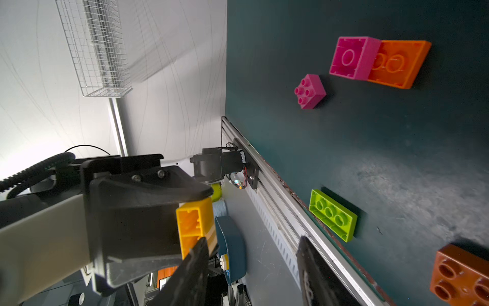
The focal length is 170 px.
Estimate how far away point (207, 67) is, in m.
0.652
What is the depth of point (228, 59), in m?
0.627
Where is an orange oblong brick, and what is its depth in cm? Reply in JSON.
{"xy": [401, 55], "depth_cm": 14.0}
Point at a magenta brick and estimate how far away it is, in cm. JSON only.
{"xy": [355, 53], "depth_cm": 15.9}
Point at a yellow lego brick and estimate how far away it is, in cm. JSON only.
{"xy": [194, 214], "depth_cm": 10.6}
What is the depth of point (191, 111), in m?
0.696
